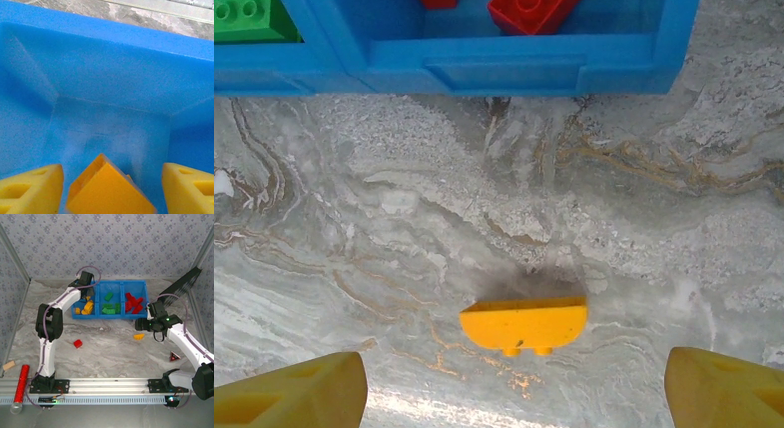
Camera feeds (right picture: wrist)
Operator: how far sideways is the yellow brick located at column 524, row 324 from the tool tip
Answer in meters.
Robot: 0.005 right
